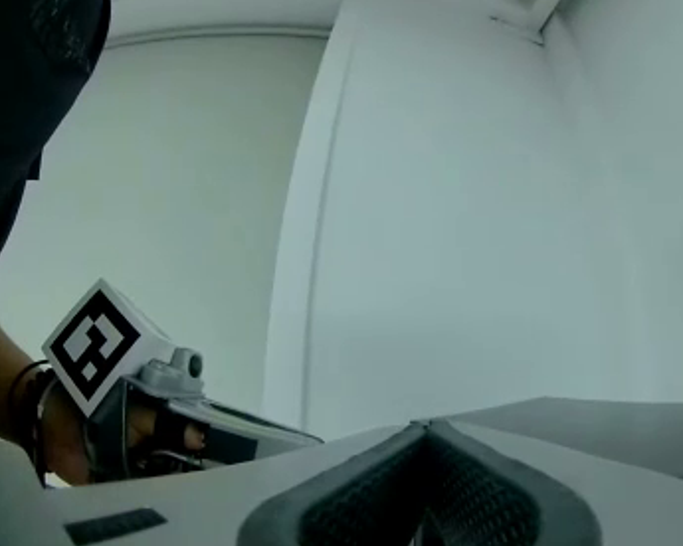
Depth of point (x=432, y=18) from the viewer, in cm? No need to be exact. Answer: 113 cm
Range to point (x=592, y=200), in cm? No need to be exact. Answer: 78 cm
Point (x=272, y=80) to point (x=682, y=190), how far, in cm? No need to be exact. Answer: 157 cm
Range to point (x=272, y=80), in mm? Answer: 1227 mm
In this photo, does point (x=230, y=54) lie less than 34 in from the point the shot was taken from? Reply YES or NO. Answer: NO
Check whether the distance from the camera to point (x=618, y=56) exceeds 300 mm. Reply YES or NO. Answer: YES
